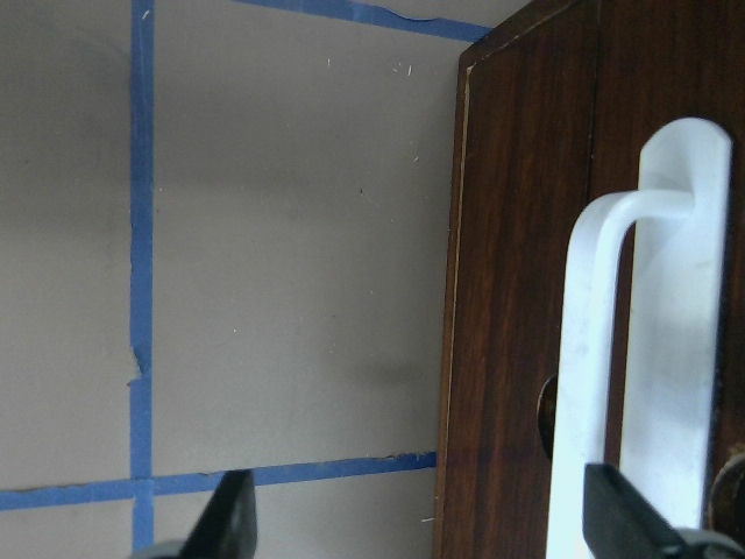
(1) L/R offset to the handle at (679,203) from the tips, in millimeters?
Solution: right: 70
